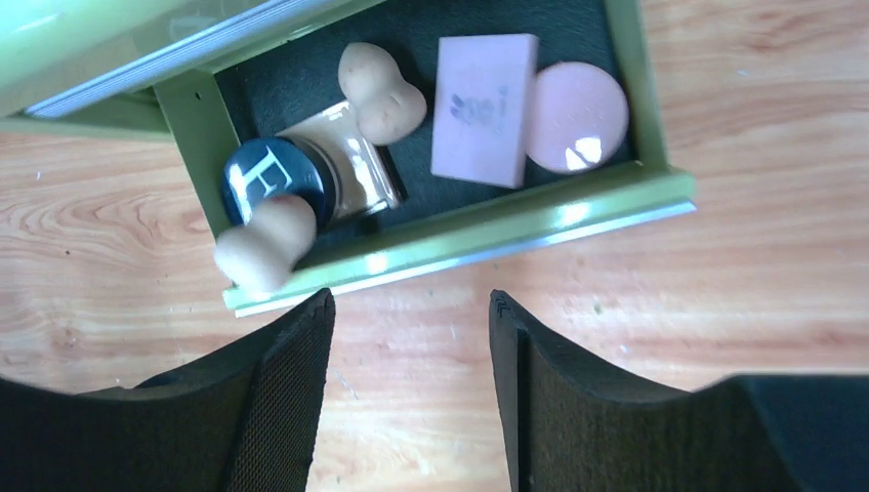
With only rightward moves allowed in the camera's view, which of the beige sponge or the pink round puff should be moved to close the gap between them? the beige sponge
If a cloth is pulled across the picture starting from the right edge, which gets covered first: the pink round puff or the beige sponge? the pink round puff
